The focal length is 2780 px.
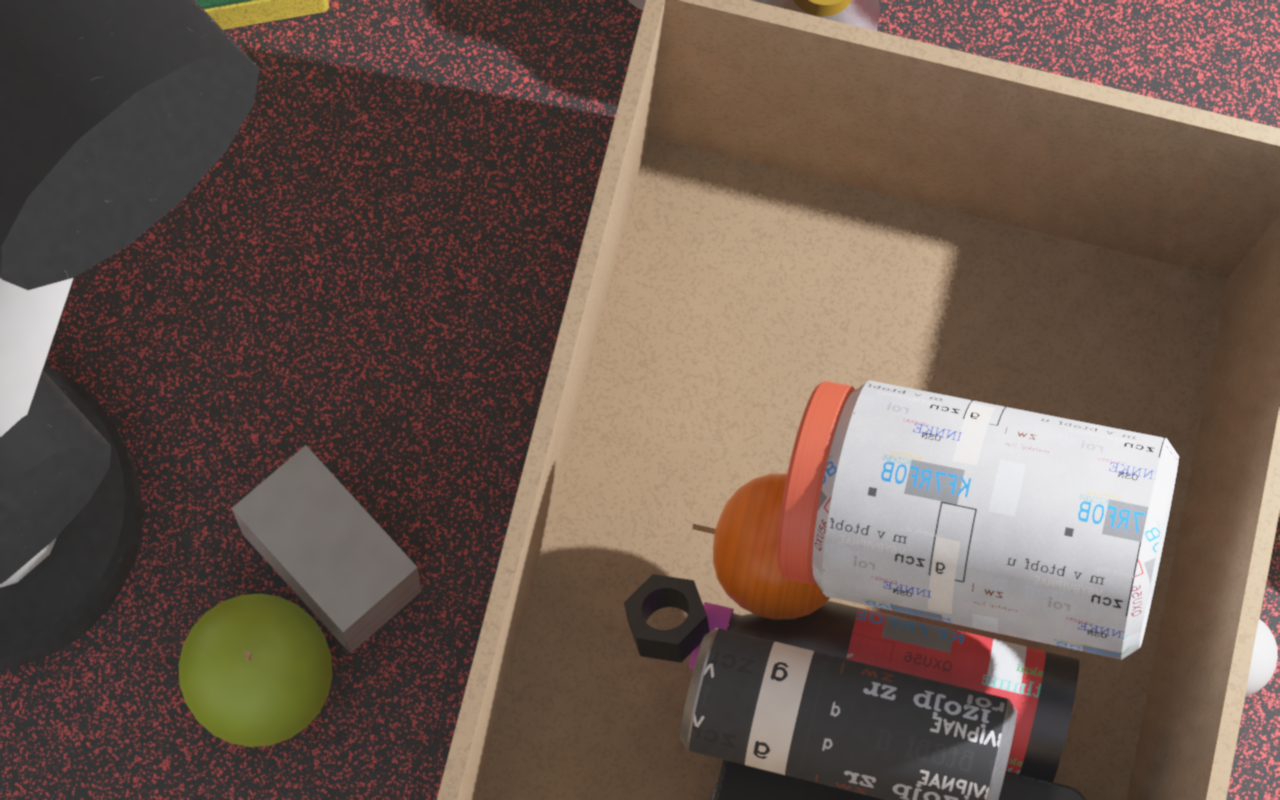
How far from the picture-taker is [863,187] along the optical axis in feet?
4.359

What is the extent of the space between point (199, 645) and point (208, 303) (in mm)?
180

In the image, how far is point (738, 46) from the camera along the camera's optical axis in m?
1.203

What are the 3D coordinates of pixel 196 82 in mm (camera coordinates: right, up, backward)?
(-141, 101, -886)

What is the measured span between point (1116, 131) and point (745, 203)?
205mm

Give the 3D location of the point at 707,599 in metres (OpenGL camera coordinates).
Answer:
(0.031, -0.091, -1.275)

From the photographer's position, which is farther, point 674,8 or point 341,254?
point 341,254

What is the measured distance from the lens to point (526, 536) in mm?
1118

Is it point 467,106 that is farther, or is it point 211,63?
point 467,106

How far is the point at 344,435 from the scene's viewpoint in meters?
1.291

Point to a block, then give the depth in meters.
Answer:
(328, 549), 1.222 meters

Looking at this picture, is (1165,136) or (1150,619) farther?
(1150,619)

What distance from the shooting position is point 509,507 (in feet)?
4.219

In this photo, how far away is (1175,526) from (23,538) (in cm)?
52.6

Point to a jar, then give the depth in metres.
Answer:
(977, 515), 1.079 metres

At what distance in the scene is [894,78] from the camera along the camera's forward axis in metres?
1.196

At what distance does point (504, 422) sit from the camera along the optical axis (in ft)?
4.253

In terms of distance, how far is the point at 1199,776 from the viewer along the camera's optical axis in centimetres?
111.6

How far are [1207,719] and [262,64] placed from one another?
54.5 cm
